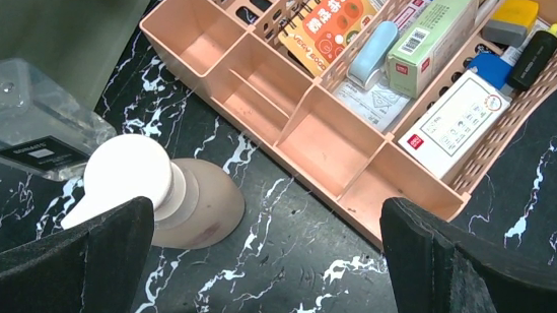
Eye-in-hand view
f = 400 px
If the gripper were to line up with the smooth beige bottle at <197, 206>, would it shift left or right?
left

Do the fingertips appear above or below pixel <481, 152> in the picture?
below

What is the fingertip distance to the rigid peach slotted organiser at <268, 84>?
approximately 290 mm

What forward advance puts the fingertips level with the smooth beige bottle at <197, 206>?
approximately 68 mm

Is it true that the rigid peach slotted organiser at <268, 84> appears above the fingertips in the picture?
yes

